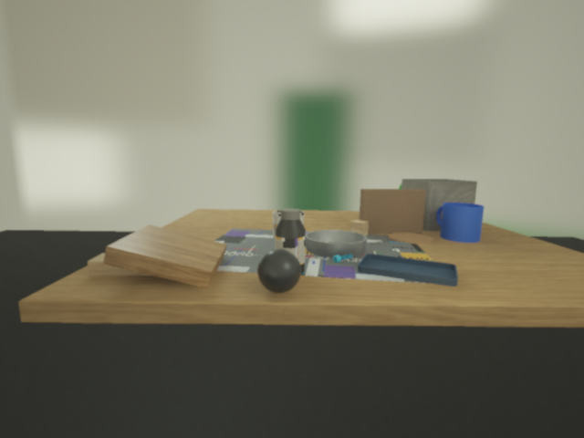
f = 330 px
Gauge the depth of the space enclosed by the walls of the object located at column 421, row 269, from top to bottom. 1 centimeter
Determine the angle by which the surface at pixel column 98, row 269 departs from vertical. 0 degrees
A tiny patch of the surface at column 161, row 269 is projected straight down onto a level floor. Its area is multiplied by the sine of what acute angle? 0 degrees
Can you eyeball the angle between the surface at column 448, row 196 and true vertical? 0 degrees
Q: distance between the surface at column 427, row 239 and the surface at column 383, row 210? 12 centimeters
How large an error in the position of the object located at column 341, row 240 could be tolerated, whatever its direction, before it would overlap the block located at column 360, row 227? 8 centimeters
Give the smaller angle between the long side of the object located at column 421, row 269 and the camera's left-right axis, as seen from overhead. 24 degrees
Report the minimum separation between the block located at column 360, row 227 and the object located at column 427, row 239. 5 centimeters
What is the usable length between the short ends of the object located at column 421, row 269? 14 centimeters
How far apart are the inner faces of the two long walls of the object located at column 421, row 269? 8 centimeters
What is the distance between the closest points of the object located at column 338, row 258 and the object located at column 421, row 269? 2 centimeters
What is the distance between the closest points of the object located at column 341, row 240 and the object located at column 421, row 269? 2 centimeters
